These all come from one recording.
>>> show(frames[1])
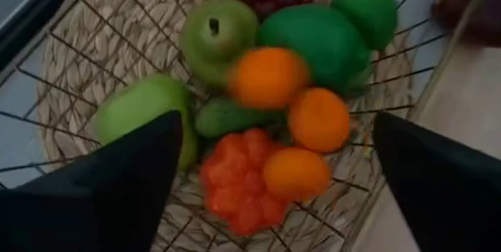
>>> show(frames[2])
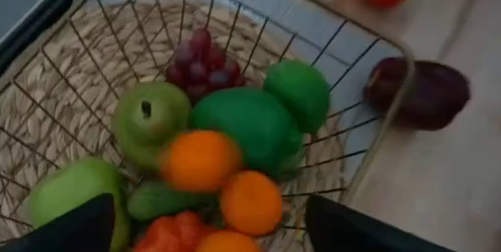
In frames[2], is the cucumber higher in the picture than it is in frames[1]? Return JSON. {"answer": "no"}
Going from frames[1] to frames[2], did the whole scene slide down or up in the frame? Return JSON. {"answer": "down"}
